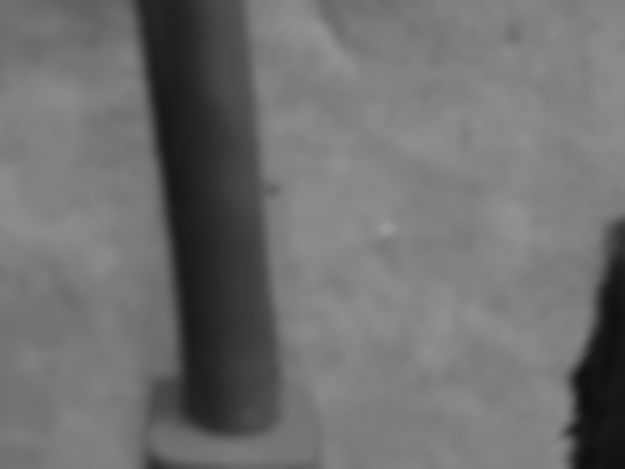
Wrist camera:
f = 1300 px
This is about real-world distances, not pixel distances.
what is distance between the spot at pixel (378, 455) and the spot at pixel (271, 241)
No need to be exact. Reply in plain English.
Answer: I get 2 cm.
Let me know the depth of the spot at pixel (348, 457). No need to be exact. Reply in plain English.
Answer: The depth is 10 cm.
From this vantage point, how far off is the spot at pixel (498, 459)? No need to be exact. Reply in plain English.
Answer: Approximately 11 cm.
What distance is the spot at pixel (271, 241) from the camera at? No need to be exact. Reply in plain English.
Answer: Estimated at 9 cm.
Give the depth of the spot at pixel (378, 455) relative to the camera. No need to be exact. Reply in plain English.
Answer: That's 10 cm.
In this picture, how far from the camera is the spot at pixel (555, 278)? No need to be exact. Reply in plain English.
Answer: Approximately 10 cm.
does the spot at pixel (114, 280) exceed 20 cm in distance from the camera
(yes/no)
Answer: no
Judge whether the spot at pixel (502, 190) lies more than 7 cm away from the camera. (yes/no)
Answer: yes
